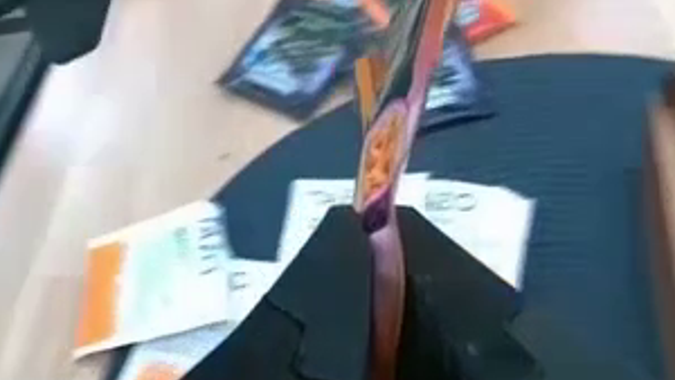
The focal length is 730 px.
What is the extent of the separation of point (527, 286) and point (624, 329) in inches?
1.57

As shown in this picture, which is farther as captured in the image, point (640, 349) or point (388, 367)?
point (640, 349)

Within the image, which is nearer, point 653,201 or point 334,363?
point 334,363

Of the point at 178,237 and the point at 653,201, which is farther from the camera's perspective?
the point at 178,237

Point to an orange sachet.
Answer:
(401, 73)

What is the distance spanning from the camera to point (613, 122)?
1.160 ft

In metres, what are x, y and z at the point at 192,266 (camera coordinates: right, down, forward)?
(-0.068, 0.035, 0.341)

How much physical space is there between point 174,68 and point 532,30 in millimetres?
213

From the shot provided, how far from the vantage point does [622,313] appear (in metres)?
0.296

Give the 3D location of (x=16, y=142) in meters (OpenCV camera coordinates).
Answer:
(-0.198, -0.029, 0.441)

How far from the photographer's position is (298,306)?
0.251ft

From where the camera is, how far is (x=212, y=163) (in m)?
0.392

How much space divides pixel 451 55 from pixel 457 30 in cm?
2.1

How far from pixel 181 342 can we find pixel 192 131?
134 millimetres

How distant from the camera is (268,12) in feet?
1.513

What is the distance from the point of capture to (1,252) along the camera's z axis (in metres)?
0.387

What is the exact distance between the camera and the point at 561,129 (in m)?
0.357

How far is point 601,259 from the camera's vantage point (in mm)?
312
